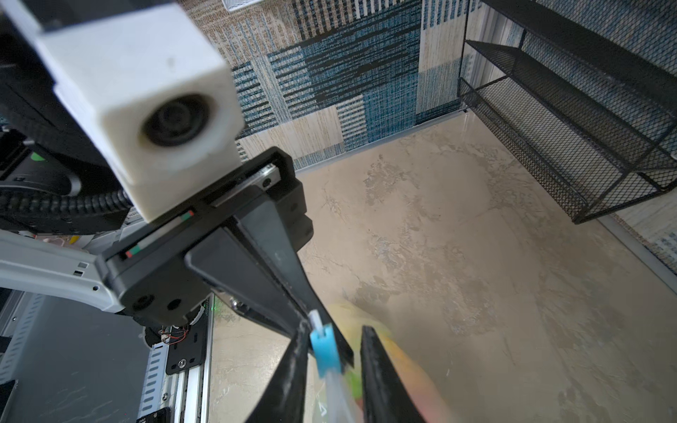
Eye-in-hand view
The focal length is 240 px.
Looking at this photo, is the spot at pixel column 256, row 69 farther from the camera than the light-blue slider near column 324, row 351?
Yes
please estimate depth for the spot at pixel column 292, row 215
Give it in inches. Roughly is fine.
6 inches
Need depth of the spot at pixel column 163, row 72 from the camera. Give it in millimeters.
51 millimeters
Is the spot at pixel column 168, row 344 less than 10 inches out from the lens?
No
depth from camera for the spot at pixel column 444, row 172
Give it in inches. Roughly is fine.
20 inches
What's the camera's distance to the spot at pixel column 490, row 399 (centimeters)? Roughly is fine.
31 centimeters
